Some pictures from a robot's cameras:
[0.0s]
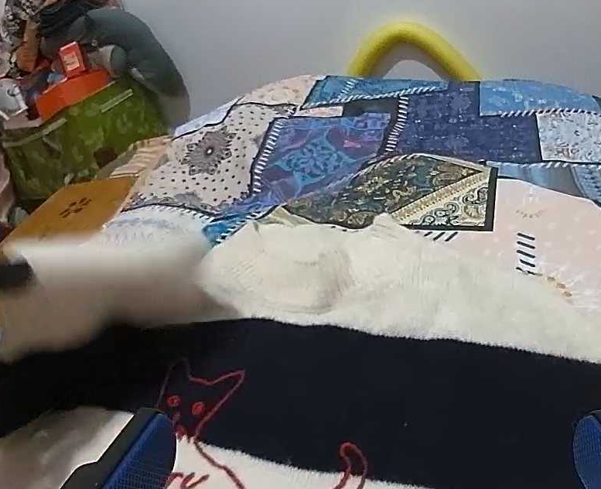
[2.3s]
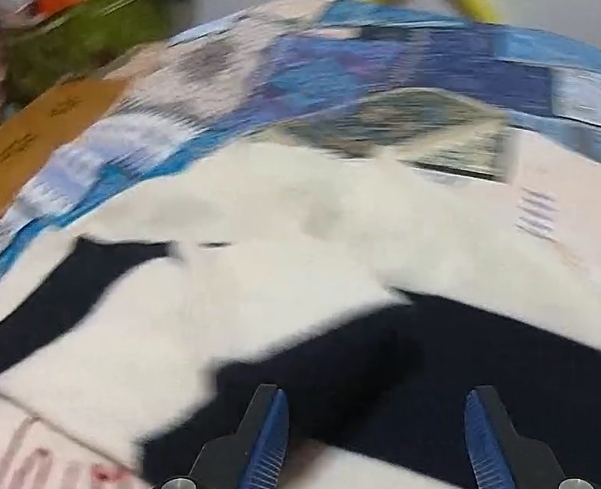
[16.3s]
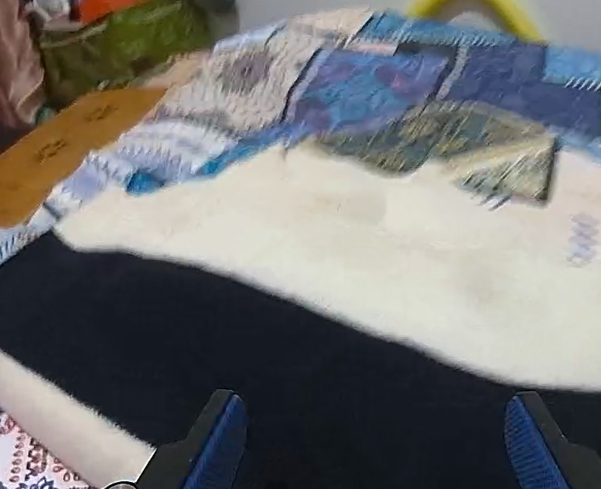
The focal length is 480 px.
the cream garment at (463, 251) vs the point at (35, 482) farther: The cream garment at (463, 251)
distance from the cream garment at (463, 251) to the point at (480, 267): 1.3 centimeters
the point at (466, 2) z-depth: 124.6 centimeters
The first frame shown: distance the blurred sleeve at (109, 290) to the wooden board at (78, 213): 71.4 centimeters
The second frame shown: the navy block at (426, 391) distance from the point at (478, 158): 19.9 centimeters
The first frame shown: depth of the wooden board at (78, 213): 90.2 centimeters
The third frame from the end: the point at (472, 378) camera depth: 24.0 centimeters
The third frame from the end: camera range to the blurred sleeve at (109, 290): 27.9 centimeters
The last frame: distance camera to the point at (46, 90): 171.3 centimeters
